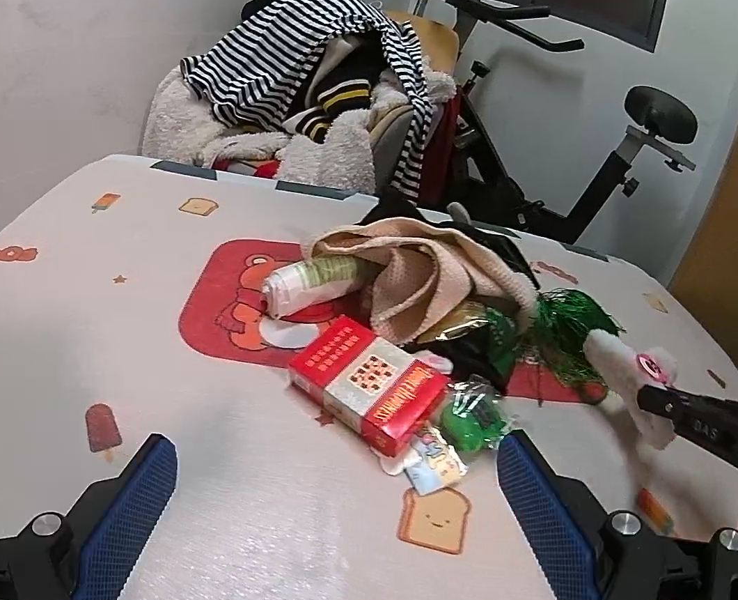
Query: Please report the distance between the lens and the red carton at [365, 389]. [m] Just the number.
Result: 0.253
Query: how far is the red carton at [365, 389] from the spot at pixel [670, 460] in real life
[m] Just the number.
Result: 0.285
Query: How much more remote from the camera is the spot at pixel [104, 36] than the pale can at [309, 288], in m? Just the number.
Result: 0.375
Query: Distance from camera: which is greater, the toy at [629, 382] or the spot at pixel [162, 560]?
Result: toy at [629, 382]
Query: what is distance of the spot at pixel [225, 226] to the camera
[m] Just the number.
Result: 0.440
